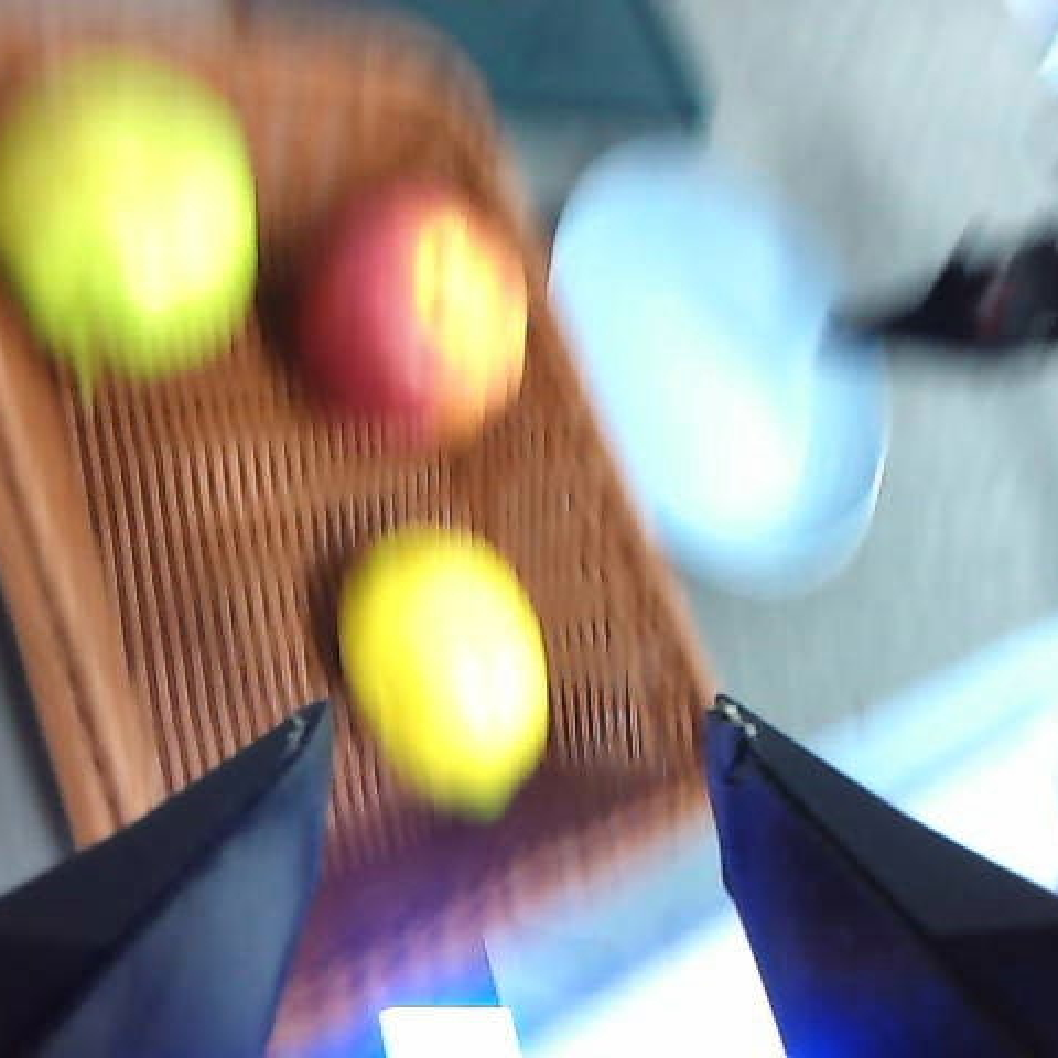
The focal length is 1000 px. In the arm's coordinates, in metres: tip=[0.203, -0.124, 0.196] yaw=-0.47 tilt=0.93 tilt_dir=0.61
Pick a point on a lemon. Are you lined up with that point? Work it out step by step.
Lemon: pixel (444, 668)
Spot straight below the gripper: (520, 732)
Offset right in the picture ≈ 0.058 m (measured parallel to the ground, though from here the point appears left of the landing spot)
Offset up in the picture ≈ 0.052 m
Picture right, in the arm's axes = (cos(yaw), sin(yaw)) = (cos(-0.47), sin(-0.47)) = (0.892, -0.453)
Picture up, in the arm's axes = (-sin(yaw), cos(yaw)) = (0.453, 0.892)
Move = offset right × picture right + offset up × picture up = 0.058 × (0.892, -0.453) + 0.052 × (0.453, 0.892) = (0.075, 0.020) m
Goal = tip + move = (0.203, -0.124) + (0.075, 0.020) = (0.278, -0.104) m
Distance to move = √(0.075² + 0.020²) = 0.078 m
Lined up (within 0.02 m)? 0.078 ≥ 0.02, so no
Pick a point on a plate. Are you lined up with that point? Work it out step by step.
Plate: pixel (726, 397)
Spot straight below the gripper: (520, 732)
Offset right in the picture ≈ 0.235 m
Offset up in the picture ≈ 0.229 m
Picture right, in the arm's axes = (cos(yaw), sin(yaw)) = (cos(-0.47), sin(-0.47)) = (0.892, -0.453)
Picture up, in the arm's axes = (-sin(yaw), cos(yaw)) = (0.453, 0.892)
Move = offset right × picture right + offset up × picture up = 0.235 × (0.892, -0.453) + 0.229 × (0.453, 0.892) = (0.313, 0.098) m
Goal = tip + move = (0.203, -0.124) + (0.313, 0.098) = (0.516, -0.026) m
Distance to move = √(0.313² + 0.098²) = 0.328 m
Lined up (within 0.02 m)? 0.328 ≥ 0.02, so no
